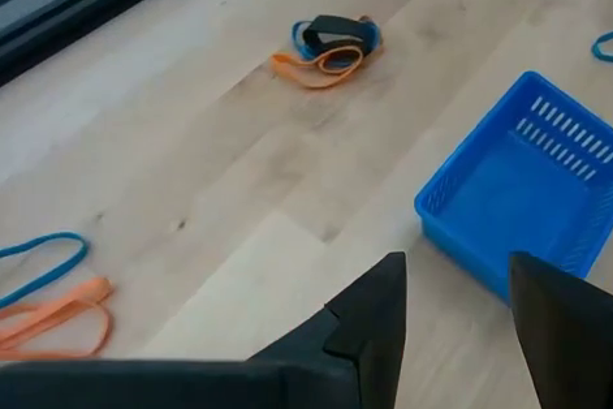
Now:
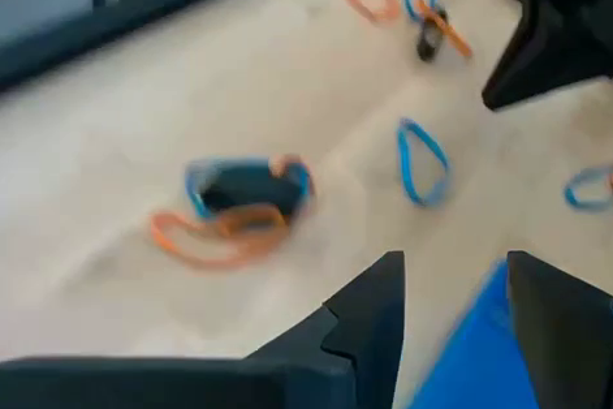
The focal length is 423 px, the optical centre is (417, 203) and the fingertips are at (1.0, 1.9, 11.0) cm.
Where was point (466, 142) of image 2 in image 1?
[506, 9]
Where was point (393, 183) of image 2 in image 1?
[445, 38]
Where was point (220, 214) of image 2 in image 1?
[318, 55]
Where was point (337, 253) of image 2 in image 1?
[400, 87]
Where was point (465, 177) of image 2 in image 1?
[503, 35]
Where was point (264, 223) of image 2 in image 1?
[348, 62]
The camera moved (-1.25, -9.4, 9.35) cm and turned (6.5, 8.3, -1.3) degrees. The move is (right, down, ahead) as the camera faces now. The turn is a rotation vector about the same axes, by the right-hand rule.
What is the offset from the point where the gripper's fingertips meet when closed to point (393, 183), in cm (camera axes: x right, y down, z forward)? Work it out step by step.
In image 1: (445, 38)
Lens distortion: small
With the camera's turn undone = (445, 38) rotated by (-6.5, -8.3, 1.3) degrees = (387, 91)
Shift in y = 91 − 183 = -92 px
Pixels from centre = 91 − 203 = -112 px
Depth = (focal length × move down − pixels from centre × move ahead) / shift = (423 × (-9.4) − (-112) × 9.35) / (-92) = (-3976.2 − (-1047.2)) / (-92) = -2929 / (-92) = 31.8 cm
Right of the camera = (x − centre x) × depth / focal length = (393 − 417) × 31.8 / 423 = -1.8 cm
Down from the camera = (y − centre y) × depth / focal length = (183 − 203) × 31.8 / 423 = -1.5 cm
From the fingertips = (right, down, depth) − fingertips = (-1.8, -1.5, 31.8) − (1.0, 1.9, 11.0) = (-2.8, -3.4, 20.8) cm
Between the fingers? no
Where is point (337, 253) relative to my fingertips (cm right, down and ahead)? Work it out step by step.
In image 1: (400, 87)
Lens distortion: small
With the camera's turn undone = (400, 87) rotated by (-6.5, -8.3, 1.3) degrees = (341, 135)
Shift in y = 135 − 253 = -118 px
Pixels from centre = 135 − 203 = -68 px
Depth = (focal length × move down − pixels from centre × move ahead) / shift = (423 × (-9.4) − (-68) × 9.35) / (-118) = (-3976.2 − (-635.8)) / (-118) = -3340.4 / (-118) = 28.3 cm
Right of the camera = (x − centre x) × depth / focal length = (337 − 417) × 28.3 / 423 = -5.4 cm
Down from the camera = (y − centre y) × depth / focal length = (253 − 203) × 28.3 / 423 = 3.3 cm
From the fingertips = (right, down, depth) − fingertips = (-5.4, 3.3, 28.3) − (1.0, 1.9, 11.0) = (-6.4, 1.4, 17.3) cm
Between the fingers? no
